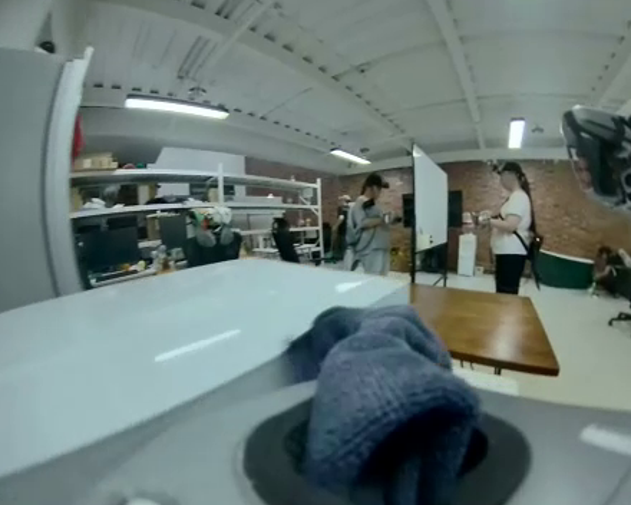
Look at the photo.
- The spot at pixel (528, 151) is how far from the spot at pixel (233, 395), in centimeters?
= 498.4
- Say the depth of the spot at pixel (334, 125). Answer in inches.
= 138.8
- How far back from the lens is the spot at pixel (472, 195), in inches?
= 135.3
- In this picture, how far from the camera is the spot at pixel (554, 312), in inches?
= 57.1
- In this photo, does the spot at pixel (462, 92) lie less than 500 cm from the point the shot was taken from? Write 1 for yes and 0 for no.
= 1
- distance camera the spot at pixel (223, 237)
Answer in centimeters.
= 166.4
